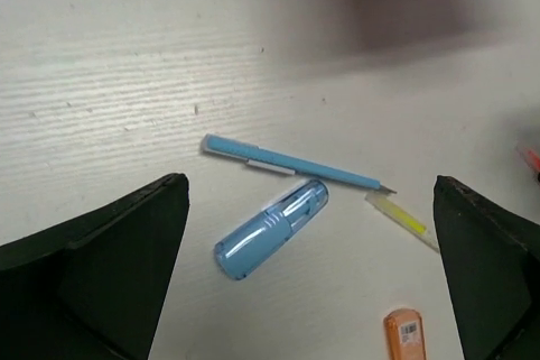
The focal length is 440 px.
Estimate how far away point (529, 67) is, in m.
0.409
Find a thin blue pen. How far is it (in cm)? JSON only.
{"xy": [294, 163], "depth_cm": 29.2}
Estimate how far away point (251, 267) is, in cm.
27.8
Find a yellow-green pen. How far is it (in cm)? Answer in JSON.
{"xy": [402, 221], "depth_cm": 33.6}
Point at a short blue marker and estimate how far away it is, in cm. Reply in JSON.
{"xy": [268, 230], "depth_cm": 28.2}
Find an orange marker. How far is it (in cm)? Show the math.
Location: (408, 351)
Edge pixels: (389, 357), (425, 353)
Apparent size = √((425 - 389)² + (357 - 353)²) = 36 px
Real size ≈ 2.6 cm
Depth = focal length · real size / apparent size = 440 · 2.6 / 36 = 31.8 cm
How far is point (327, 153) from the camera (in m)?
0.318
